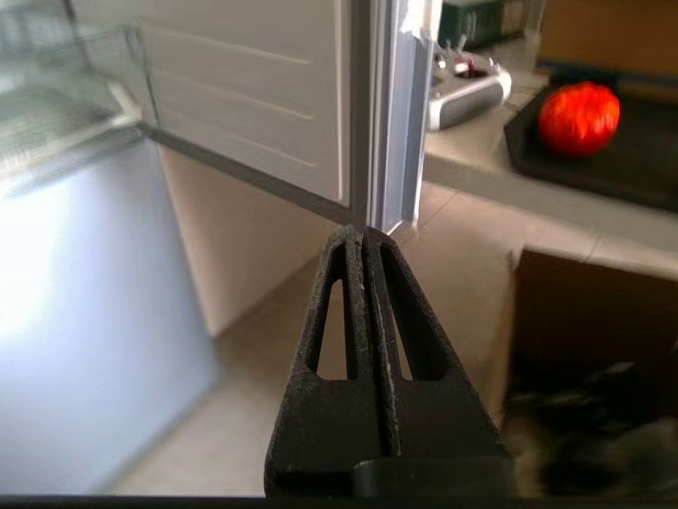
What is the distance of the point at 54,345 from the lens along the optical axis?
773 millimetres

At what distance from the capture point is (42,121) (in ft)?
1.92

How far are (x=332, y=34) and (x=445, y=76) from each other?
24.7cm

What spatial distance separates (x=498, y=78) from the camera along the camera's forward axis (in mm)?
592

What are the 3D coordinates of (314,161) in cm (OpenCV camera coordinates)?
(-2.8, -10.3, 50.2)

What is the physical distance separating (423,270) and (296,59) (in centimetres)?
135.4

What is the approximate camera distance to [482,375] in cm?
134.1

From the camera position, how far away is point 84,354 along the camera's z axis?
828 mm

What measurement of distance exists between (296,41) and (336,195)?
16.1 centimetres

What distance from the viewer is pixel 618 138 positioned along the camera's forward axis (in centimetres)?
58.8

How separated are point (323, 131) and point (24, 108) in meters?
0.40

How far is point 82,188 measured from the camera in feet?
2.17

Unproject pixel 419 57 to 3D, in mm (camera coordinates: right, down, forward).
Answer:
(72, -179, 417)

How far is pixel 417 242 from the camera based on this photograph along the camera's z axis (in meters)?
1.83

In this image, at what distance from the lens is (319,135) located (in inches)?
18.76

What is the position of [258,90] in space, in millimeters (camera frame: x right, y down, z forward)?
(-90, -181, 501)
